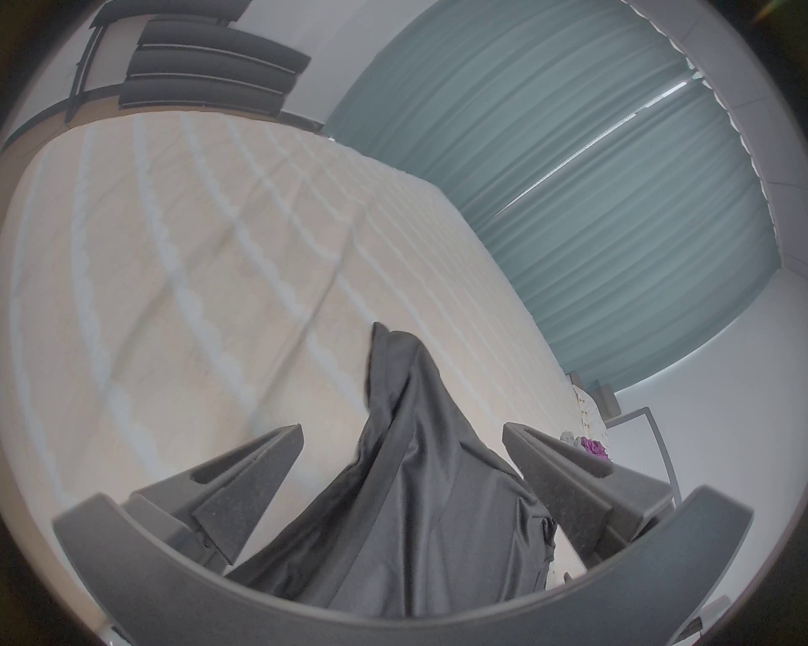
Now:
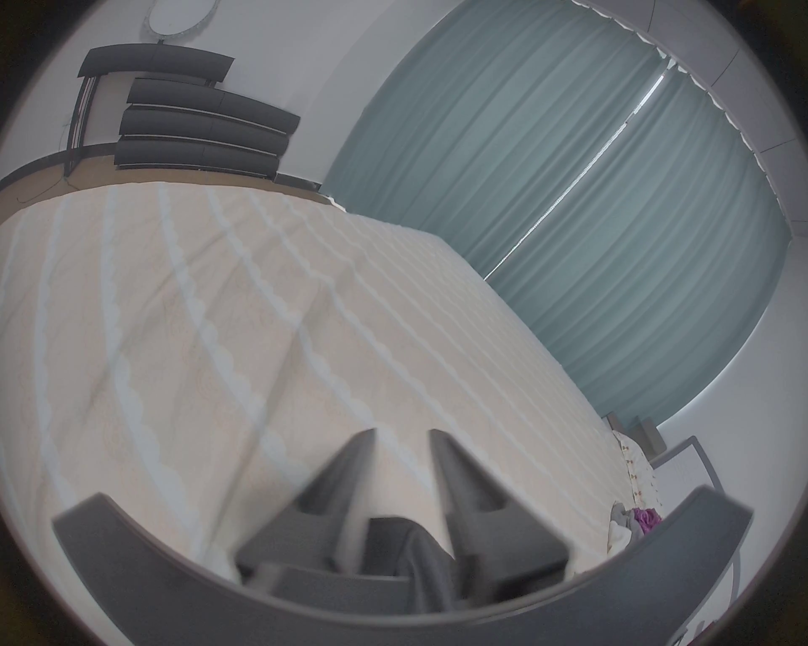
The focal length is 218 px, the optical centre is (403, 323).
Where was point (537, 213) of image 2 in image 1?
[533, 178]
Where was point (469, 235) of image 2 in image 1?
[466, 189]
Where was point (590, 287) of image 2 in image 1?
[570, 254]
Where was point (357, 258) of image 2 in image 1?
[377, 192]
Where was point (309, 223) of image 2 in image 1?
[340, 161]
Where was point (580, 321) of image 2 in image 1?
[557, 282]
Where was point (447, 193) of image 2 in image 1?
[450, 147]
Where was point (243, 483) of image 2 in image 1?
[330, 296]
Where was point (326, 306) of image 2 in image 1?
[363, 218]
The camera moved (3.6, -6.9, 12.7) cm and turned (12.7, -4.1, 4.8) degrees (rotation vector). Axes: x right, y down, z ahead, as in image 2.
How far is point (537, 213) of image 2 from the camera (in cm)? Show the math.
Match in image 1: (533, 178)
Lens distortion: too large to triangulate
Estimated depth ~ 104.3 cm
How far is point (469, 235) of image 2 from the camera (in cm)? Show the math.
Match in image 1: (466, 189)
Lens distortion: too large to triangulate
Estimated depth ~ 127.4 cm
